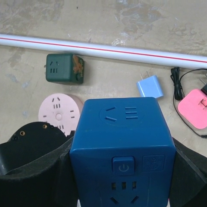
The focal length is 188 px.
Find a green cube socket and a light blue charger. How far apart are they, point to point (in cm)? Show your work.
Green cube socket: at (65, 67), depth ≈ 36.0 cm
Light blue charger: at (150, 88), depth ≈ 35.2 cm
Difference in the image plane ≈ 16.7 cm
Depth difference = 36.0 - 35.2 = 0.8 cm
Straight-line distance = √(difference in the image plane² + depth difference²) = √(16.7² + 0.8²) = 16.7 cm
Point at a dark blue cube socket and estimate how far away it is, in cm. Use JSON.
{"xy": [123, 129], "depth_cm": 10.7}
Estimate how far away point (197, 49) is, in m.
0.357
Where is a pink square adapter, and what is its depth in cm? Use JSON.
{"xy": [198, 107], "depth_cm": 34.1}
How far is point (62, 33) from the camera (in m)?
0.425
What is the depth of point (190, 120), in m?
0.345
